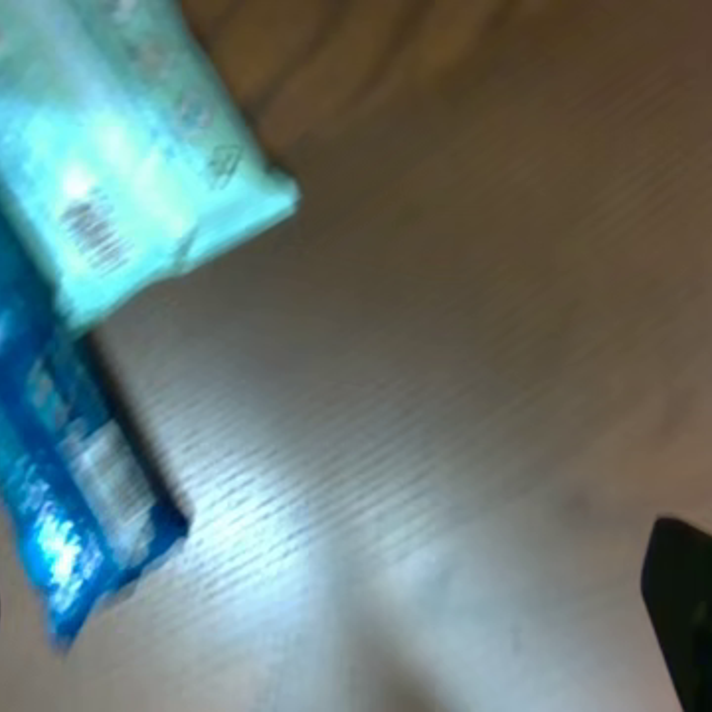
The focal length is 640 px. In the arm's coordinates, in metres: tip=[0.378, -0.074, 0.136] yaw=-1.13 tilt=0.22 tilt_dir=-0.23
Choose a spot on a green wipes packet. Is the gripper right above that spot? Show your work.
Green wipes packet: pixel (99, 121)
Spot straight below the gripper: (249, 347)
Gap right in the picture ≈ -0.042 m
Gap up in the picture ≈ 0.075 m
Picture right, in the arm's axes = (cos(yaw), sin(yaw)) = (cos(-1.13), sin(-1.13)) = (0.427, -0.904)
Picture up, in the arm's axes = (-sin(yaw), cos(yaw)) = (0.904, 0.427)
Move = gap right × picture right + gap up × picture up = -0.042 × (0.427, -0.904) + 0.075 × (0.904, 0.427) = (0.050, 0.070) m
New position = tip + move = (0.378, -0.074) + (0.050, 0.070) = (0.428, -0.004) m
Length of the move = √(0.050² + 0.070²) = 0.086 m
Lined up (within 0.02 m)? 0.086 ≥ 0.02, so no
